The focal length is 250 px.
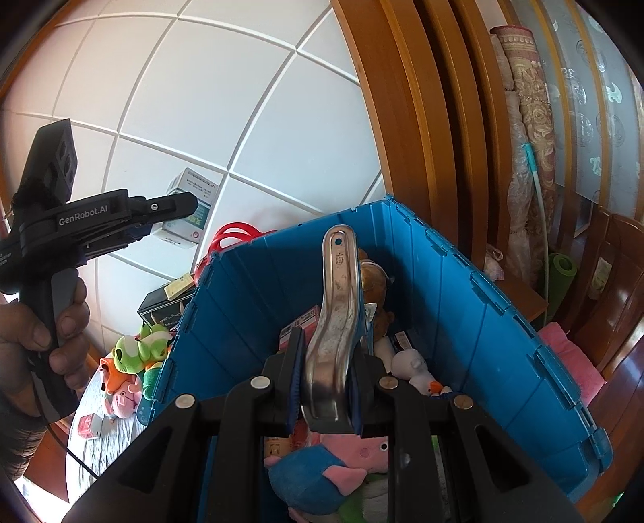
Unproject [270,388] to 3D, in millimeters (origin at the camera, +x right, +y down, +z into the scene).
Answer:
(-17, 39, 76)

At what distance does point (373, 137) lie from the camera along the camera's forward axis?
67.3 cm

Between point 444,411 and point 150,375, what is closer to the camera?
point 444,411

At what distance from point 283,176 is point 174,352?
578 millimetres

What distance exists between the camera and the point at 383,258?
554 mm

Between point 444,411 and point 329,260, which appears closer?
point 444,411

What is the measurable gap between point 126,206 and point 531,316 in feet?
3.54

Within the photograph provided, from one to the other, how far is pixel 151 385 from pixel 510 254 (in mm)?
1329

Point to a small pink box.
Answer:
[87, 425]

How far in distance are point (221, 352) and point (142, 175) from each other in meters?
0.62

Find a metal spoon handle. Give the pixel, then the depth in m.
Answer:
[336,302], 0.121 m

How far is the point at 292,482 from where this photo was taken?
0.709 ft

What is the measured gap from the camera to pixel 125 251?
68.5 centimetres

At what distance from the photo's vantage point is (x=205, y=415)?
6.5 cm

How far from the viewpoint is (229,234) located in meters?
0.61

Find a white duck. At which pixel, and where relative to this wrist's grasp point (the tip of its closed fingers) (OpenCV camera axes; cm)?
(415, 368), offset (15.7, 12.6, 24.8)

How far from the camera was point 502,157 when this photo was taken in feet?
1.97

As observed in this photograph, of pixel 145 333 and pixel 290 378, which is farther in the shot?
pixel 145 333

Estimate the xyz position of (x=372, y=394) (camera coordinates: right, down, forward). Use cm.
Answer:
(1.7, 4.1, 7.5)

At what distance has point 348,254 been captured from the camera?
0.14 metres

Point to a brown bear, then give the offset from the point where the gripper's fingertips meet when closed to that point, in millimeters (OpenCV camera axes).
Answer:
(372, 282), offset (91, -19, 309)
